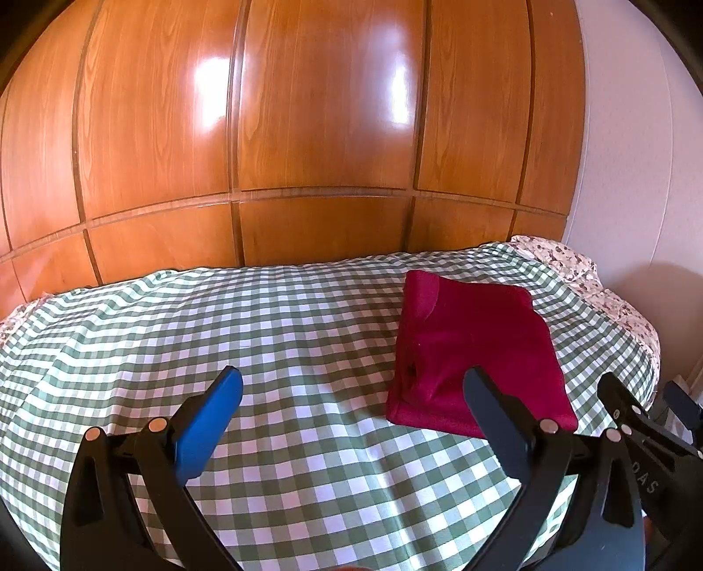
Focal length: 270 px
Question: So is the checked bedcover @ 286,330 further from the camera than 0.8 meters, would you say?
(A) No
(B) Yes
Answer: A

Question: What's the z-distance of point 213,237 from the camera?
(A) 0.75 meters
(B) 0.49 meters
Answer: B

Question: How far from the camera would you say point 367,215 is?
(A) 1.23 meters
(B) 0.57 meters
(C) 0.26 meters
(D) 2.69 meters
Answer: B

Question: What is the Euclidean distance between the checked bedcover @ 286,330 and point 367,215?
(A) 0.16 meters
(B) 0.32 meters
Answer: B

